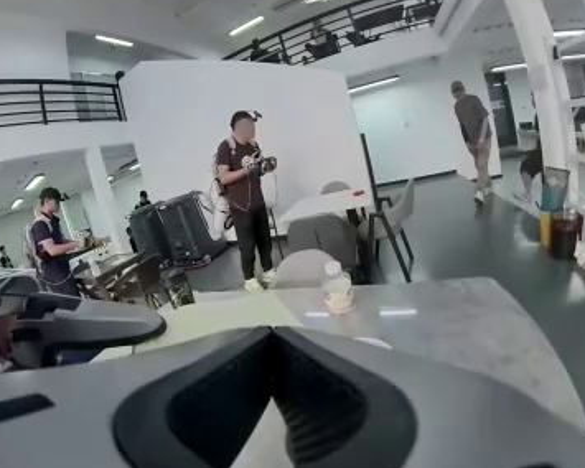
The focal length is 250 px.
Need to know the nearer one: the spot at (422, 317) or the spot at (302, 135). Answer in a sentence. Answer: That would be the spot at (422, 317).
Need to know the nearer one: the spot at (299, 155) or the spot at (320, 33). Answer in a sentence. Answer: That would be the spot at (299, 155).
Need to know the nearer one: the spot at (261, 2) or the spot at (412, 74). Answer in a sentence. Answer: That would be the spot at (412, 74).
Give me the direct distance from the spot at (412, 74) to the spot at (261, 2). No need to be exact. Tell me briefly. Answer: Roughly 4.8 m.
